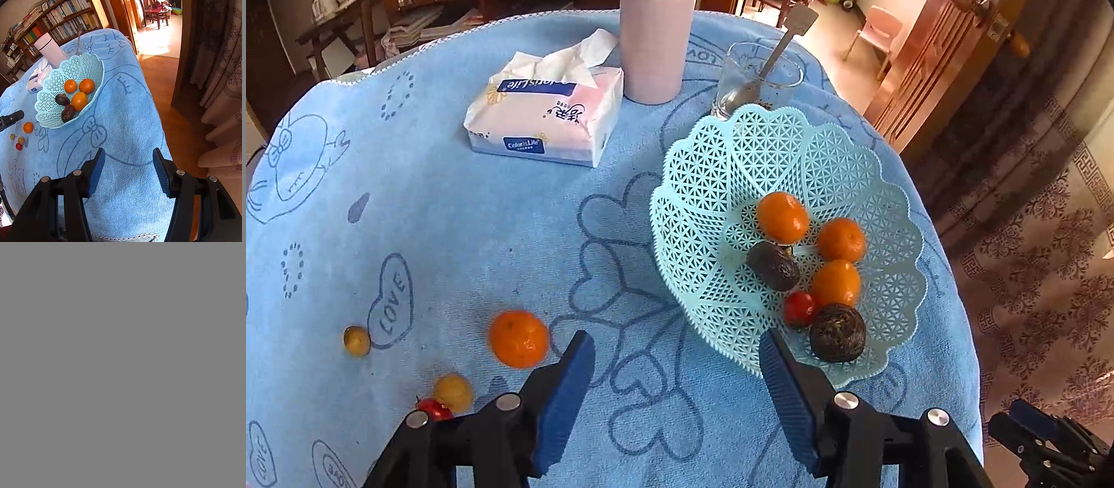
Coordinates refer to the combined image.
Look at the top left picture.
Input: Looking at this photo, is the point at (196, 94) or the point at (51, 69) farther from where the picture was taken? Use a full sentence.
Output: When the point at (196, 94) and the point at (51, 69) are compared by camera distance, the farther is the point at (196, 94).
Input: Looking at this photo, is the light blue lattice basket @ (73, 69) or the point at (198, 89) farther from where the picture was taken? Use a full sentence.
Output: When the light blue lattice basket @ (73, 69) and the point at (198, 89) are compared by camera distance, the farther is the point at (198, 89).
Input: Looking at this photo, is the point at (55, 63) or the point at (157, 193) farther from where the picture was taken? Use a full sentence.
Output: When the point at (55, 63) and the point at (157, 193) are compared by camera distance, the farther is the point at (55, 63).
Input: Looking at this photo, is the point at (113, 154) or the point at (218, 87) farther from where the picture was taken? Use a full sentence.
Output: When the point at (113, 154) and the point at (218, 87) are compared by camera distance, the farther is the point at (218, 87).
